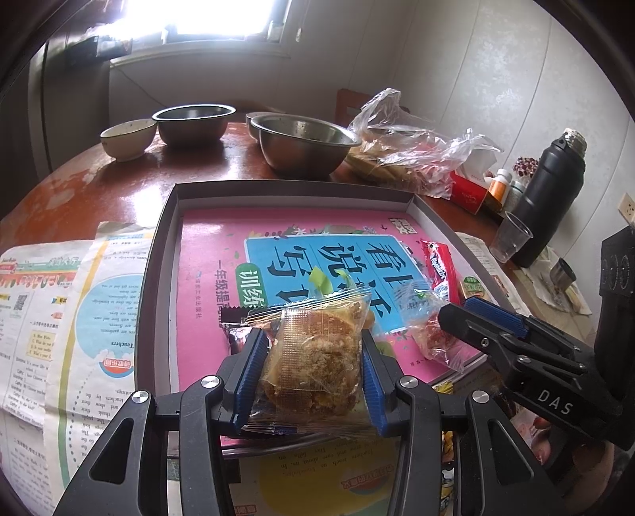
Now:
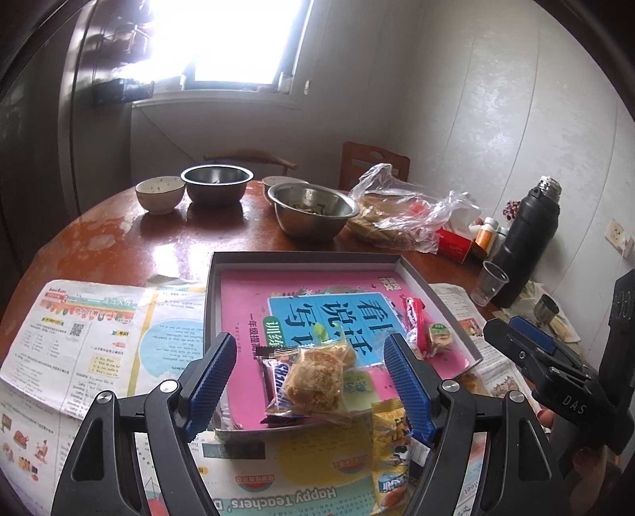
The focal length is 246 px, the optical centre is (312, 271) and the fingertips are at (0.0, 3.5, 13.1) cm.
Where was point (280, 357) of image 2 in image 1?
[257, 323]
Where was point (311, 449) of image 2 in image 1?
[309, 465]
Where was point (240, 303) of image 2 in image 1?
[206, 247]
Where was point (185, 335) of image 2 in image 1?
[132, 295]
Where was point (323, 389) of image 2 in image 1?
[328, 386]
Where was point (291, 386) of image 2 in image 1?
[271, 381]
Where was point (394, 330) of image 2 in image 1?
[415, 284]
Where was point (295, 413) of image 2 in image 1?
[282, 425]
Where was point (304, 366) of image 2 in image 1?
[293, 343]
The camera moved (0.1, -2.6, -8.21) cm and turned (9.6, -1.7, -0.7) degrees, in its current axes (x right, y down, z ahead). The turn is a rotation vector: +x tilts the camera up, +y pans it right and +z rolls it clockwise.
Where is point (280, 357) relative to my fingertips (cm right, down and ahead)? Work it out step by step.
In image 1: (257, 323)
Lens distortion: small
Corrected for the turn = (257, 323) rotated by (-9.6, 1.7, 0.7) degrees = (261, 367)
Shift in x = 261 - 280 = -19 px
Pixels from centre = 261 - 312 = -51 px
Depth = (focal length · move right - pixels from centre · move ahead) / shift = (246 · 0.1 - (-51) · (-8.21)) / (-19) = (24.6 - 418.71) / (-19) = -394.11 / (-19) = 20.7 cm
Right of the camera ≈ -2.8 cm
Down from the camera ≈ 7.5 cm
From the fingertips = (right, down, depth) - fingertips = (-2.8, 7.5, 20.7) - (0.0, 3.5, 13.1) = (-2.8, 4.0, 7.6) cm
Between the fingers? no
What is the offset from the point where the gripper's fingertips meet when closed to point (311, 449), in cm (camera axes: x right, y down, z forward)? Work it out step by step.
In image 1: (309, 465)
Lens distortion: noticeable, but triangulation still works here
Corrected for the turn = (309, 465) rotated by (-9.6, 1.7, 0.7) degrees = (313, 543)
Shift in y = 543 - 449 = 94 px
Pixels from centre = 543 - 271 = 272 px
Depth = (focal length · move down - pixels from centre · move ahead) / shift = (246 · (-2.6) - 272 · (-8.21)) / 94 = (-639.6 - (-2233.12)) / 94 = 1593.52 / 94 = 17.0 cm
Right of the camera ≈ -0.1 cm
Down from the camera ≈ 15.2 cm
From the fingertips = (right, down, depth) - fingertips = (-0.1, 15.2, 17.0) - (0.0, 3.5, 13.1) = (-0.1, 11.7, 3.9) cm
Between the fingers? no
